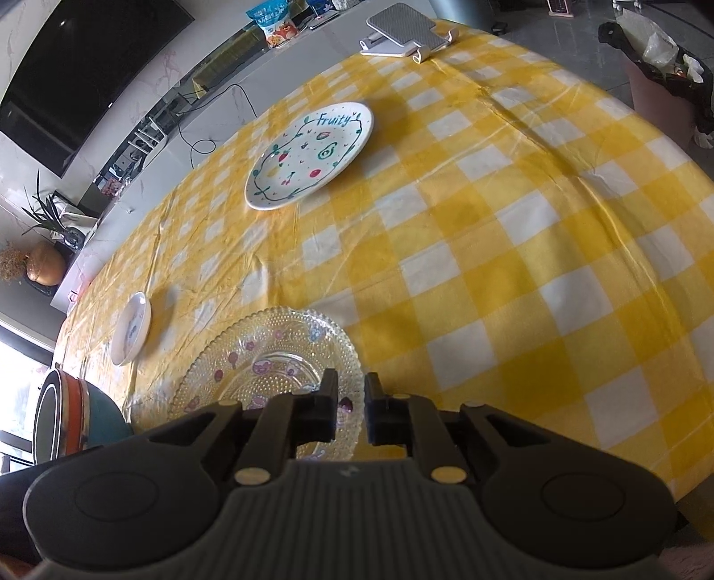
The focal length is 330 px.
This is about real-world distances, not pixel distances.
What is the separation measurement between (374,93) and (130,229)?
1.765 metres

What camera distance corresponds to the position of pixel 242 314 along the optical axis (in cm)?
24.3

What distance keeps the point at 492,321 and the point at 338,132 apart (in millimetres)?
228

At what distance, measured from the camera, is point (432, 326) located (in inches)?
6.38

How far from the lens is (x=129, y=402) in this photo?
286mm

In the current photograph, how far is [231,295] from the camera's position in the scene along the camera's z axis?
26.1 centimetres

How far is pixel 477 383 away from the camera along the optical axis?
13.8 centimetres

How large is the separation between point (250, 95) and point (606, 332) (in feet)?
4.896

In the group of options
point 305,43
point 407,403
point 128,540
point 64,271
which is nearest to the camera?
point 128,540

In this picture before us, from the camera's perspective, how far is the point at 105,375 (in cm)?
35.0

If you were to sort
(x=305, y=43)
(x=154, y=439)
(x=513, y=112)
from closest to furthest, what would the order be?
(x=154, y=439), (x=513, y=112), (x=305, y=43)

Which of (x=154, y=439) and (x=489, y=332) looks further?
(x=489, y=332)

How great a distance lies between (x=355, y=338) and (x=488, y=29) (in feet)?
4.571

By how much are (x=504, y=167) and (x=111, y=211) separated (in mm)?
1905

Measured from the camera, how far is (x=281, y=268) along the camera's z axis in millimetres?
243

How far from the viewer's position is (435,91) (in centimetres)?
25.0

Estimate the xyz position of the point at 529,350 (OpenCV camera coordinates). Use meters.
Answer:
(0.078, 0.022, 0.131)

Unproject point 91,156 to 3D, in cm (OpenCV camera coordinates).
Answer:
(-147.5, -81.5, 132.8)

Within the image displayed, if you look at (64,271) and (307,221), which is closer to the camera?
(307,221)

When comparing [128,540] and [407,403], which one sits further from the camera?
[407,403]

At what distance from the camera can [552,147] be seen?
0.167 meters

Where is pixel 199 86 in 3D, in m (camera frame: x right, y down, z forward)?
(-0.758, -1.063, 1.284)

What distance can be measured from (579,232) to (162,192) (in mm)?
1750
